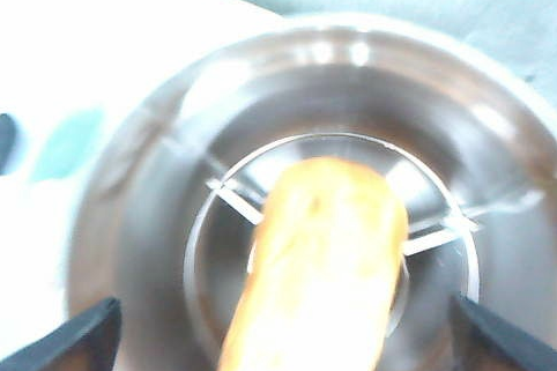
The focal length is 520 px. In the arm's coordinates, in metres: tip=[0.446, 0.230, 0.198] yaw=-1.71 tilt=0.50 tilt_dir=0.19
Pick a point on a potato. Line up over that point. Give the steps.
Potato: at (311, 299)
Spot straight below the gripper: (303, 299)
Error right in the picture ≈ 0.002 m
Error up in the picture ≈ 0.000 m
Picture right, in the arm's axes = (cos(yaw), sin(yaw)) = (cos(-1.71), sin(-1.71)) = (-0.139, -0.990)
Picture up, in the arm's axes = (-sin(yaw), cos(yaw)) = (0.990, -0.139)
Move = error right × picture right + error up × picture up = 0.002 × (-0.139, -0.990) + 0.000 × (0.990, -0.139) = (0.000, -0.002) m
Goal = tip + move = (0.446, 0.230) + (0.000, -0.002) = (0.446, 0.228) m
Length of the move = √(0.000² + (-0.002)²) = 0.002 m
Lined up already (within 0.02 m)? 0.002 < 0.02, so yes
